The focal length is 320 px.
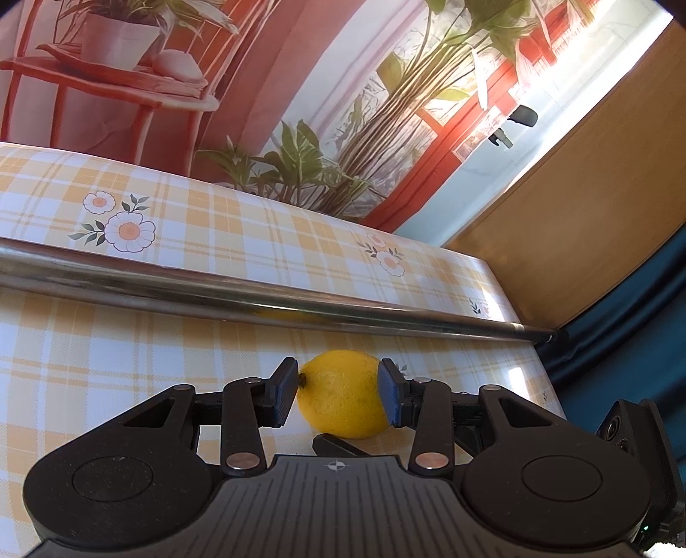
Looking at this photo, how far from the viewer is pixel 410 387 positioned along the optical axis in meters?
0.110

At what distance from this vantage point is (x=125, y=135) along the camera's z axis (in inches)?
16.72

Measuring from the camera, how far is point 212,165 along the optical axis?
543 mm

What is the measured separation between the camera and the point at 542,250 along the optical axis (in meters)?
0.547

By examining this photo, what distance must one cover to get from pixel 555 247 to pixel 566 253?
29 mm

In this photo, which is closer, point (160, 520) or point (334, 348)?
point (160, 520)

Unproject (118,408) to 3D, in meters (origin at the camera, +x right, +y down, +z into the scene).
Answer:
(-0.111, 0.060, 0.127)

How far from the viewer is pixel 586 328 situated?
1.832 feet

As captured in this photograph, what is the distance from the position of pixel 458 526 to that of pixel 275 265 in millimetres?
234

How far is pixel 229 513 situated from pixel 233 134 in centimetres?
58.6

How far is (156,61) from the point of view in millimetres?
344

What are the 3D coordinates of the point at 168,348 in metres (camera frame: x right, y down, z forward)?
(-0.096, 0.033, 0.163)

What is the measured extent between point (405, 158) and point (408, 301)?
1.288 ft

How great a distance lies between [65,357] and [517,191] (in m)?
0.677

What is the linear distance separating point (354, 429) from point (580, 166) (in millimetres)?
613

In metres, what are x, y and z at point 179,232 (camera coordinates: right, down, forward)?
(-0.118, -0.043, 0.217)

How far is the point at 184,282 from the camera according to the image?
0.540 ft

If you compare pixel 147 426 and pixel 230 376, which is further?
pixel 230 376

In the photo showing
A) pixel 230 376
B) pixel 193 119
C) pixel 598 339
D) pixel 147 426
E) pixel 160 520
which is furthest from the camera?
pixel 598 339

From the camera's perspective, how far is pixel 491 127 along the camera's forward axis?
0.566 meters

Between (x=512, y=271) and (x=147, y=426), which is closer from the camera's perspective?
(x=147, y=426)

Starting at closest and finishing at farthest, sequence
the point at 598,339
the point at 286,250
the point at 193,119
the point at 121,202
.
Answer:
the point at 121,202, the point at 286,250, the point at 193,119, the point at 598,339

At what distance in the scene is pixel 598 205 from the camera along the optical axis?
44.8cm
